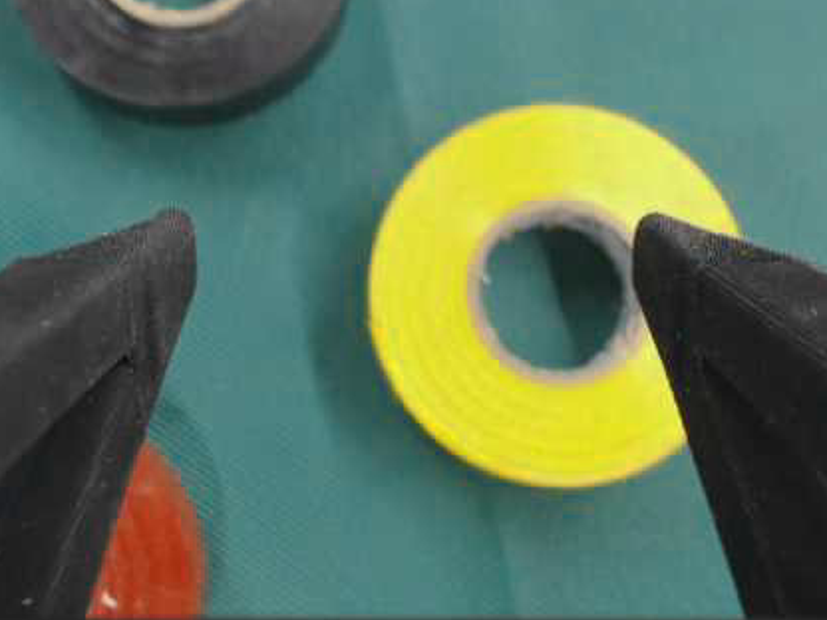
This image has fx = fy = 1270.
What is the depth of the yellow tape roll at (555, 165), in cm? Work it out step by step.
Real span ≈ 7.3 cm
Opposite edges: (494, 473), (589, 108)
Apparent span = √((589 − 494)² + (473 − 108)²) = 377 px
Depth = focal length × real span ÷ apparent span = 1270 × 7.3 ÷ 377 = 24.6 cm
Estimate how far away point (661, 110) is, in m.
0.271
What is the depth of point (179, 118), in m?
0.261
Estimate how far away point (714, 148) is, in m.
0.270
